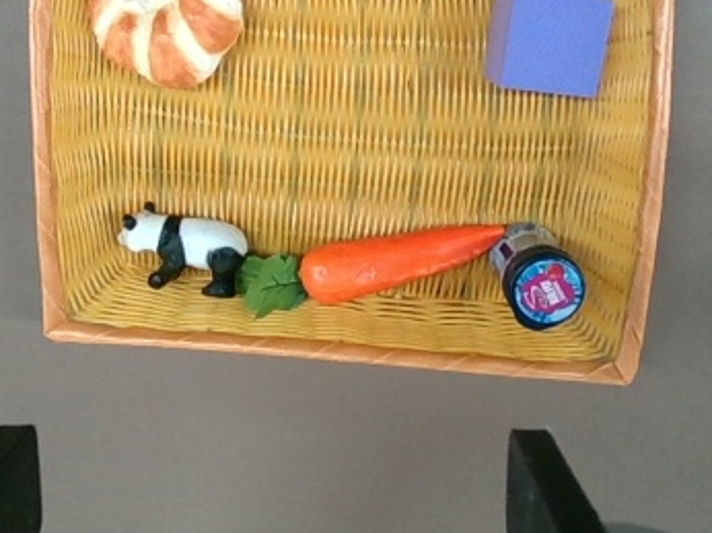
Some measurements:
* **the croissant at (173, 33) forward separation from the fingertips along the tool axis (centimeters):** 35.7
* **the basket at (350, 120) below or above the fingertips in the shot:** above
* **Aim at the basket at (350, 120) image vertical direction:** up
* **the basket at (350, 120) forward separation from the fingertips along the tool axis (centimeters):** 40.4
